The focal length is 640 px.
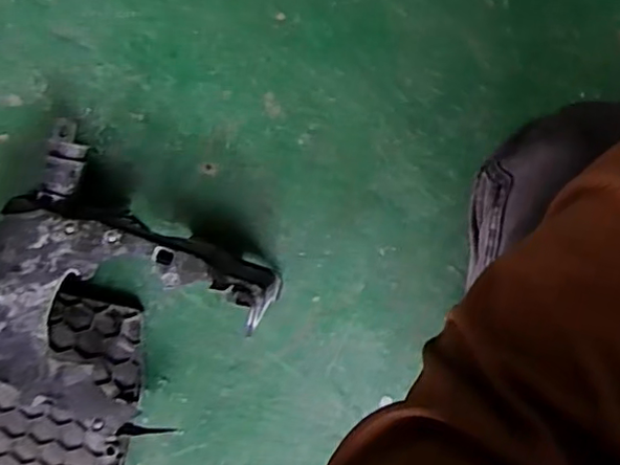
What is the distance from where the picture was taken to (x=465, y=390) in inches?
12.01

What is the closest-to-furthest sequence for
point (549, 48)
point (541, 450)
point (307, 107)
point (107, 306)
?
point (541, 450)
point (549, 48)
point (307, 107)
point (107, 306)

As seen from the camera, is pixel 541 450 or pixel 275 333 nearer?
pixel 541 450

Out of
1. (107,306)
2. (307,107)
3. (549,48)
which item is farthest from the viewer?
(107,306)

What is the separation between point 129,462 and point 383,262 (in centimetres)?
37.9

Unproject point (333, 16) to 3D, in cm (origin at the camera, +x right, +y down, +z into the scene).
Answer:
(2.6, -24.2, 70.2)

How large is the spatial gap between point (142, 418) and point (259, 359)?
149 millimetres

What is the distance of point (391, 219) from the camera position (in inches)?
29.22

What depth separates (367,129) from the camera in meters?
0.721

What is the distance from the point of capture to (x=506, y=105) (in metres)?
0.688

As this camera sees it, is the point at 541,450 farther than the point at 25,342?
No

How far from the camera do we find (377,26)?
69.4cm

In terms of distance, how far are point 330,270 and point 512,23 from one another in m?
0.354

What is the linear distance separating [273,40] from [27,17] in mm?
300

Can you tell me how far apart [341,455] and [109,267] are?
50.5cm

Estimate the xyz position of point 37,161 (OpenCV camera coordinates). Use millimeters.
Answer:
(-296, -84, 782)

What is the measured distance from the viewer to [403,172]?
723mm

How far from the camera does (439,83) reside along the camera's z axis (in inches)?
27.50

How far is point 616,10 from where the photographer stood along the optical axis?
635 millimetres

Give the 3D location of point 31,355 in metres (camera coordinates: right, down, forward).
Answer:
(-0.280, 0.121, 0.763)

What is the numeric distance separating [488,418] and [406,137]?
0.459 meters

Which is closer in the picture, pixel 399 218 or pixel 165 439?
pixel 399 218

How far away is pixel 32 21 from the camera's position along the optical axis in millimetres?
804
